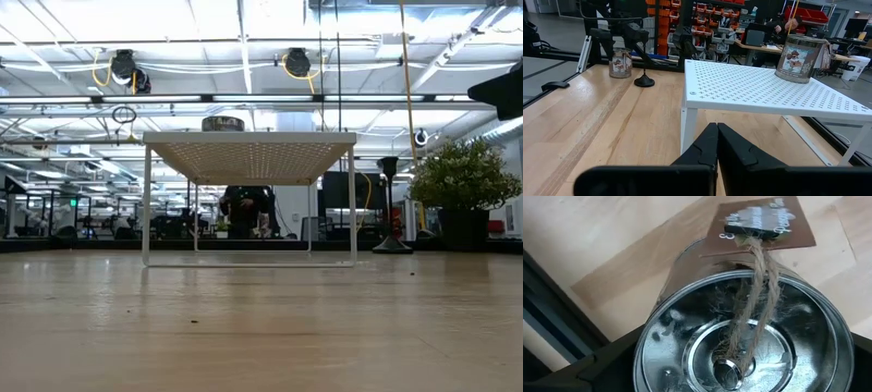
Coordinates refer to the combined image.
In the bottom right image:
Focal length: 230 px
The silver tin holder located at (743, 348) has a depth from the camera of 7 centimetres.
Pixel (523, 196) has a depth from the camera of 13 centimetres.
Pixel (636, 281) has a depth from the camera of 15 centimetres.
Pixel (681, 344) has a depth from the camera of 7 centimetres.
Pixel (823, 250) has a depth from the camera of 15 centimetres.
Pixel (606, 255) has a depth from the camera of 15 centimetres.
